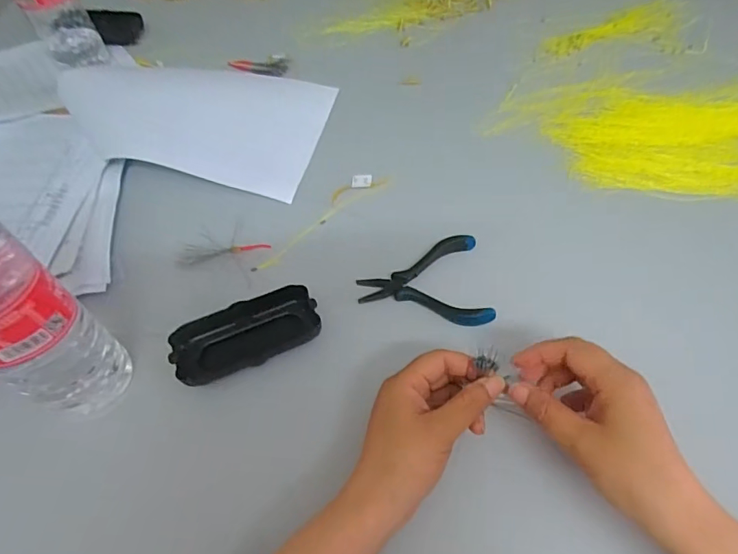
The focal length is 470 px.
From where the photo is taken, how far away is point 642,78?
23.06 inches

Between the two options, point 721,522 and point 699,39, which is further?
point 699,39

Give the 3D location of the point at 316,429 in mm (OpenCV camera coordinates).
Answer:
(-38, 114, 361)

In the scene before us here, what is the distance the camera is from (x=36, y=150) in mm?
533

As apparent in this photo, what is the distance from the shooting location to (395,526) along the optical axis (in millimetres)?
274

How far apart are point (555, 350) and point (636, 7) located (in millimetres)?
670

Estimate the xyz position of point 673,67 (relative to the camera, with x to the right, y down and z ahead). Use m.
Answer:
(0.408, -0.280, 0.596)

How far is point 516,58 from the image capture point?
0.627 meters

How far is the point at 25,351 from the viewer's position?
30.4 cm

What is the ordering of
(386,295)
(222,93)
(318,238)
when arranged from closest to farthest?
(386,295) → (318,238) → (222,93)

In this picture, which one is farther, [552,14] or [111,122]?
[552,14]

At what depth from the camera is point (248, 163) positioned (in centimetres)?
53.0

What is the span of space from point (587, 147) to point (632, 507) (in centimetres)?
39.7

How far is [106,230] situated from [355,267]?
237 mm

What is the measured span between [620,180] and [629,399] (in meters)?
0.304

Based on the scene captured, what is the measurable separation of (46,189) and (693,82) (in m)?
0.750

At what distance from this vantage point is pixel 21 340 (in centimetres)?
29.6

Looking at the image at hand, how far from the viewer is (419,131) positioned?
21.63 inches

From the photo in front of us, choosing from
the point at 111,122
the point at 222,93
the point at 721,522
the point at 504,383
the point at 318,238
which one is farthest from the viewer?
the point at 222,93

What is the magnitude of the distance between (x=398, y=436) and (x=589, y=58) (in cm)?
59.1

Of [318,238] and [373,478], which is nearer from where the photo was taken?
[373,478]

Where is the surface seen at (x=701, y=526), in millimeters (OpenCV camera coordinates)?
(168, 126, 224)

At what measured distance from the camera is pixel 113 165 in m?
0.527
